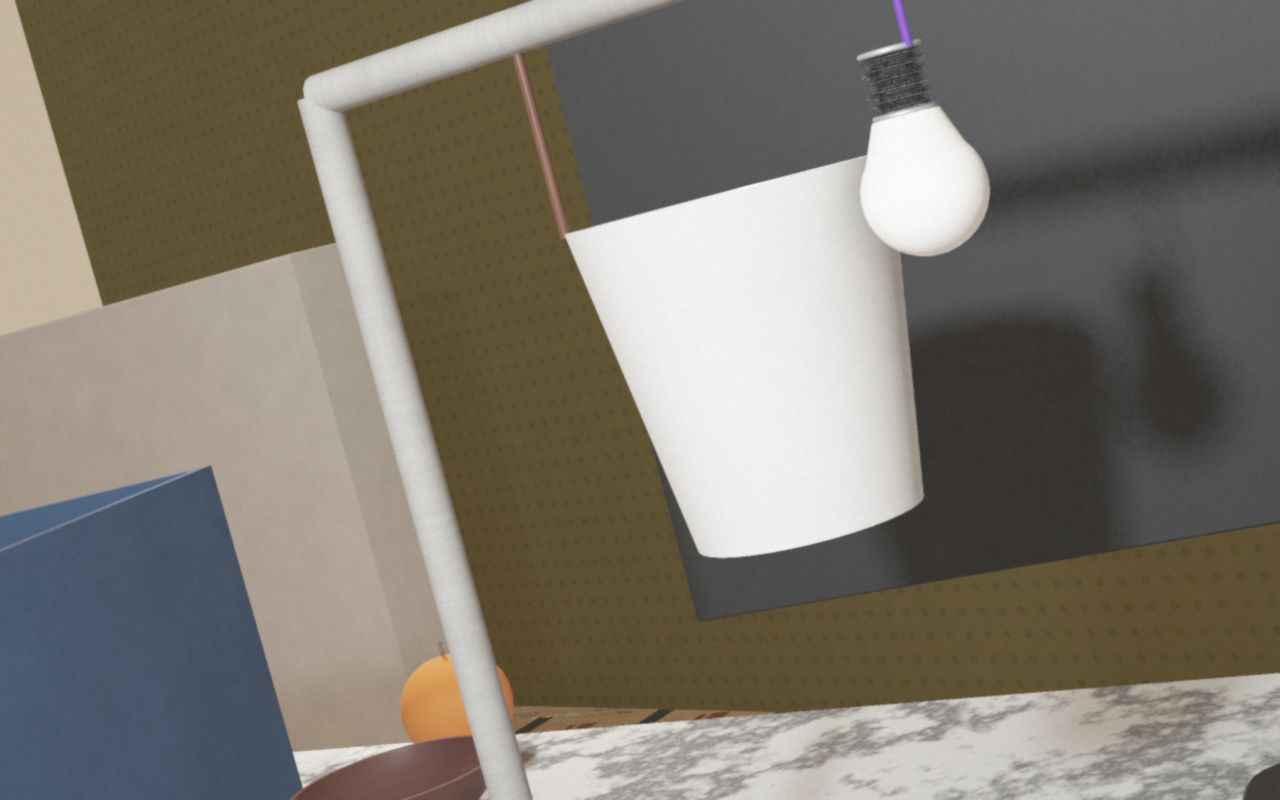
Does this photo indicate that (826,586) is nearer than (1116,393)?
No

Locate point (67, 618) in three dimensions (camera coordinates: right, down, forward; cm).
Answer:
(-28.9, 11.0, 102.3)

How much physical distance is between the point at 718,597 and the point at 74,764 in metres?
0.366

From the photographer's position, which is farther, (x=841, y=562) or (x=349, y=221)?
(x=841, y=562)

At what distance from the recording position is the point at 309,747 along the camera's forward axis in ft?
10.207

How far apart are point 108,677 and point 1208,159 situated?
24.29 inches

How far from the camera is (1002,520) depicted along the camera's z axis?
78.7 centimetres

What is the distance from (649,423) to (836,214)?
0.077 metres

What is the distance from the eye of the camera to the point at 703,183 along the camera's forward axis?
31.76 inches

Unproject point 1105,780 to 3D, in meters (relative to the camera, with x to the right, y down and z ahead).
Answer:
(0.210, 0.172, 0.914)

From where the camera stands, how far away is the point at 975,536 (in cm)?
79.2

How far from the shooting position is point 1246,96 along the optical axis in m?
0.725

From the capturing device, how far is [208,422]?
307.4cm

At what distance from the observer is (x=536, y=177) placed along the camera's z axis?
4.329 meters

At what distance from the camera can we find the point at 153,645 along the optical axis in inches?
43.00

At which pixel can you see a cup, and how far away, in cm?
(765, 358), 51.3 cm

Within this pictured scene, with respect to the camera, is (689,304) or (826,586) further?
(826,586)

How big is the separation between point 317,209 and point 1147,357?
14.235 ft
